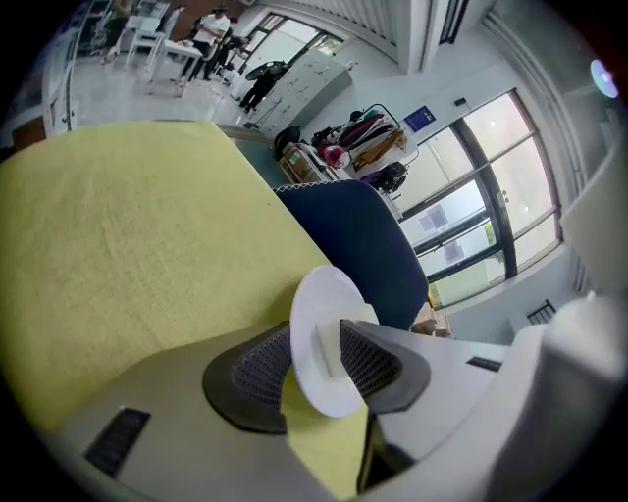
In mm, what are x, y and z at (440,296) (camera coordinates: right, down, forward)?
(2987, 1128, 2889)

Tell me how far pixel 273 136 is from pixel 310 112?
79.8 centimetres

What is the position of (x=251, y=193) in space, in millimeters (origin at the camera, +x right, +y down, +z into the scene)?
(-74, -65, 157)

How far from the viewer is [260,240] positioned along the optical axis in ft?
0.46

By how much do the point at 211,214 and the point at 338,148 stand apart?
74.04 inches

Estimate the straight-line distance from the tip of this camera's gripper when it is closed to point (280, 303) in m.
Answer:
0.04

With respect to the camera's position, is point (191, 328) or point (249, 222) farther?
point (249, 222)

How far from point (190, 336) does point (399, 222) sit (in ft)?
10.58

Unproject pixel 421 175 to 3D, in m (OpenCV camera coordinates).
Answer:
(1.897, -1.354, 2.185)

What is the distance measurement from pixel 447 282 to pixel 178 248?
13.523ft

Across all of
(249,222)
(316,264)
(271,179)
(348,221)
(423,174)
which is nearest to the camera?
(249,222)

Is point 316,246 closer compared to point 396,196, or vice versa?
point 316,246

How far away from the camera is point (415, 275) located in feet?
0.82

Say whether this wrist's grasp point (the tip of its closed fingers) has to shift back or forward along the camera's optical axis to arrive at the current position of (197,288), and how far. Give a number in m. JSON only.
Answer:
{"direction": "back", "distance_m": 0.027}

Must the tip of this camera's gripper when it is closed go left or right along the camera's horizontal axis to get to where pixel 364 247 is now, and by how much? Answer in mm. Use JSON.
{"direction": "right", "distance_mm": 72}

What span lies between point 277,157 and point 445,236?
3.29 m

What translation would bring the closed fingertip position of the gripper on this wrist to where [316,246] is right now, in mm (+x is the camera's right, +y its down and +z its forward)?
(-7, -58, 89)

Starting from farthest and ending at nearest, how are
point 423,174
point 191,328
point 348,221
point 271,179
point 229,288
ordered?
point 423,174, point 271,179, point 348,221, point 229,288, point 191,328

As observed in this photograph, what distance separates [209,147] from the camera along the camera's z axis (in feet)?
0.45

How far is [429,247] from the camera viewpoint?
103.41 inches

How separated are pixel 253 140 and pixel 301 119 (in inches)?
43.66

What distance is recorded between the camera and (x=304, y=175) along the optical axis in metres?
1.60

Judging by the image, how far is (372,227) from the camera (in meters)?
0.23

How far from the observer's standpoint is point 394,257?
24.3 centimetres

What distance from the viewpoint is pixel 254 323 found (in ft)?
0.33

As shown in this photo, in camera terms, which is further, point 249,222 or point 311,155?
point 311,155

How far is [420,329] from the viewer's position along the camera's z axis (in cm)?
234.6
